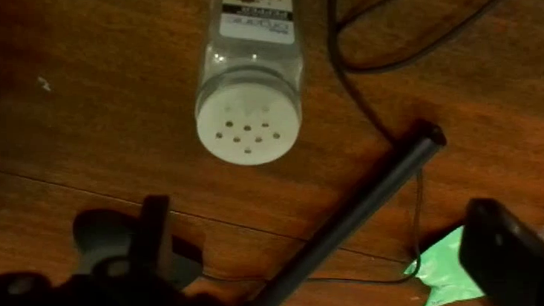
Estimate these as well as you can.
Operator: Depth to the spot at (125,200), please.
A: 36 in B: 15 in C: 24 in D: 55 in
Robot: B
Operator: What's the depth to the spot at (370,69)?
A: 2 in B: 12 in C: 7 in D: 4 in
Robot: B
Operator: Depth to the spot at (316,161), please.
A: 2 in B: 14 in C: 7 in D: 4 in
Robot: B
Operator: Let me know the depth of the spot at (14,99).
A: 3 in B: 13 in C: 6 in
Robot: B
